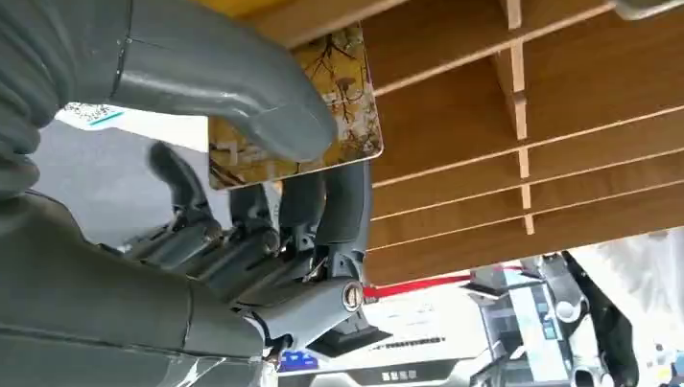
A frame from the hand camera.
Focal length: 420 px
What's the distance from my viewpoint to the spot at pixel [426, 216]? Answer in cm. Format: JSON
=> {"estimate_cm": 23.6}
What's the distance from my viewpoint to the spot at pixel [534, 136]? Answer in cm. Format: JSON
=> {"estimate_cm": 17.7}
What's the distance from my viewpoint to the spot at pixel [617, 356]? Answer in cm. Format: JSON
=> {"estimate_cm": 166.2}
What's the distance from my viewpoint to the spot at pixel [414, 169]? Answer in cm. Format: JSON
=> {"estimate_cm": 19.2}
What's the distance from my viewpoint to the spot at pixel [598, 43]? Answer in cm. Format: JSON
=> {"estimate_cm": 17.8}
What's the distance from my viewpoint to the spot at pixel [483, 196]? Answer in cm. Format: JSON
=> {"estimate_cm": 22.7}
